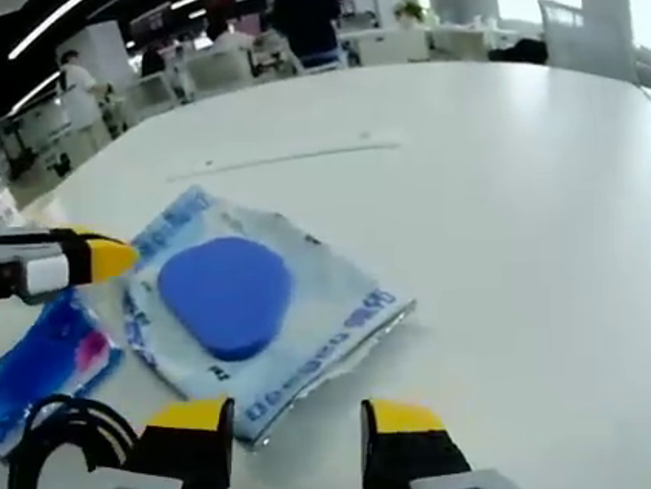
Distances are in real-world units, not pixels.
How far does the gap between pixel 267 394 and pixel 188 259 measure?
0.125 metres

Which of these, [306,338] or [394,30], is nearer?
[306,338]

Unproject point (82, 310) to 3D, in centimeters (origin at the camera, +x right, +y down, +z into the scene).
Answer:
(-15.8, 4.3, 16.7)

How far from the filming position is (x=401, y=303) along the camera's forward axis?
0.151 metres

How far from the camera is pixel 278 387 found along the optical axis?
0.129 metres

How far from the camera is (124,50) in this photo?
12.950ft

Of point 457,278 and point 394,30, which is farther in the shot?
point 394,30

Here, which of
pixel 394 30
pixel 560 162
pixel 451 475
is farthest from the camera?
pixel 394 30

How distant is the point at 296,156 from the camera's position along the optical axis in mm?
354

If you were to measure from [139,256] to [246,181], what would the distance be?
141mm

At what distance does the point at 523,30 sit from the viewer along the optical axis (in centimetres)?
245.7

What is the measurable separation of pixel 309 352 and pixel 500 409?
9.3 centimetres

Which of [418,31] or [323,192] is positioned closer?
[323,192]

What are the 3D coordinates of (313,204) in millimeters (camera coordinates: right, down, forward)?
(-9, -33, 267)

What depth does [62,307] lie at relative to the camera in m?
0.156

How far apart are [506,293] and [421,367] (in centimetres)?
6.7

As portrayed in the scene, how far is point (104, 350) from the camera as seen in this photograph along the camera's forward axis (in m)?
0.162

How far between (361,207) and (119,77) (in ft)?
18.462

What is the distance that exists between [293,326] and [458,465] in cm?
11.3

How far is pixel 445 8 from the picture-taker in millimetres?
4055

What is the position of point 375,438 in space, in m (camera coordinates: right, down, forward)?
(0.015, 0.054, 0.079)

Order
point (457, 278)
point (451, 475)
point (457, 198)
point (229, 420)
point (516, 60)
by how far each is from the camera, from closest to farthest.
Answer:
point (451, 475) < point (229, 420) < point (457, 278) < point (457, 198) < point (516, 60)

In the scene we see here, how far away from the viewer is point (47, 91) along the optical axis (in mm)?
3404
